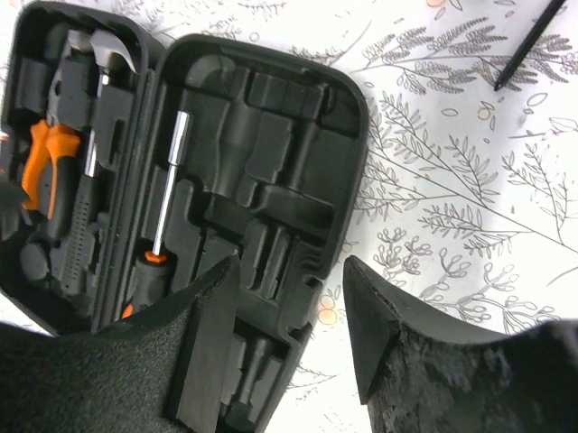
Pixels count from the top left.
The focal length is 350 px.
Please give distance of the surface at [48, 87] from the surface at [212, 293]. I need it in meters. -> Somewhere around 0.273 m.
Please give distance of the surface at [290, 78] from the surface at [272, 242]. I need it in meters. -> Somewhere around 0.094 m.
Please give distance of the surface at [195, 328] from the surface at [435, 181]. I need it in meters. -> Somewhere around 0.157 m.
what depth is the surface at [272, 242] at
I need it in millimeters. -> 214 mm, roughly.
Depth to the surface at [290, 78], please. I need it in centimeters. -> Looks like 19.5 cm.
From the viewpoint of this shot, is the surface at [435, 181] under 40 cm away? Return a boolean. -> True
